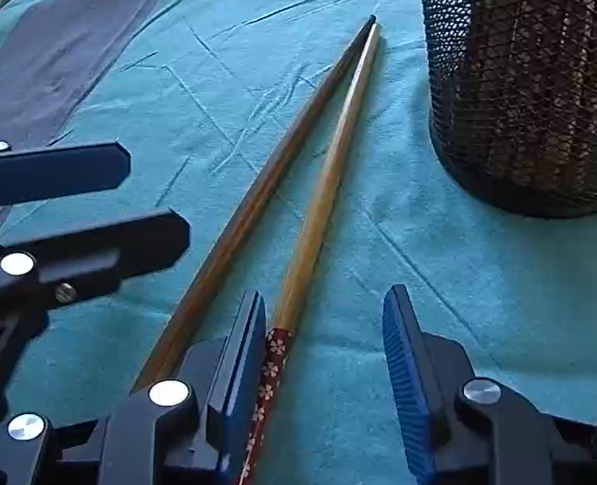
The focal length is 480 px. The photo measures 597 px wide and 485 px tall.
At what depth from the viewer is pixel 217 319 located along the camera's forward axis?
5.50 inches

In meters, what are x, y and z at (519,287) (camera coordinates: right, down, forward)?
(0.059, 0.013, 0.120)

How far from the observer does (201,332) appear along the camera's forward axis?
13.8 cm

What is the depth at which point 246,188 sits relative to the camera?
0.164 metres

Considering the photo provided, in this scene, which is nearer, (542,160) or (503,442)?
(503,442)

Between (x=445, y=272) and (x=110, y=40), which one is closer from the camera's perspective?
(x=445, y=272)

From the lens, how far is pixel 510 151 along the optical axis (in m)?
0.121

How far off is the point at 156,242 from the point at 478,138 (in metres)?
0.094

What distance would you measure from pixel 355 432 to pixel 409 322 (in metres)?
0.034

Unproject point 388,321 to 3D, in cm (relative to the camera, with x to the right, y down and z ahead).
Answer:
(2.1, 1.9, 11.3)

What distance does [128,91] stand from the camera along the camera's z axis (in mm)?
220

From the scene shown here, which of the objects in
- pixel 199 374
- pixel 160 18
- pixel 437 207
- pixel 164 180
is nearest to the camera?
pixel 199 374

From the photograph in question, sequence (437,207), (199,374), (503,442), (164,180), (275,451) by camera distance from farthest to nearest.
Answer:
(164,180) → (437,207) → (275,451) → (199,374) → (503,442)

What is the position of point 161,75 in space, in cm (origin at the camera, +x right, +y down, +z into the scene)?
(-6.9, -8.1, 22.0)

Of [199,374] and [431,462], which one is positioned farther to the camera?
[199,374]

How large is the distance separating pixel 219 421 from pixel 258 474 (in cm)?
4.5

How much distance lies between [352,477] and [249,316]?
0.047 meters

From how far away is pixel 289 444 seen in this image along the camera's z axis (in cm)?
11.5

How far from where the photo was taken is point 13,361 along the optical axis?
82 mm

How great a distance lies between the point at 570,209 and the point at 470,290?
0.129 ft

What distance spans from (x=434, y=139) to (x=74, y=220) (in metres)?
0.142

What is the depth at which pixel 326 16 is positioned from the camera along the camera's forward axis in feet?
0.692

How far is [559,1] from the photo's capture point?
0.079 metres
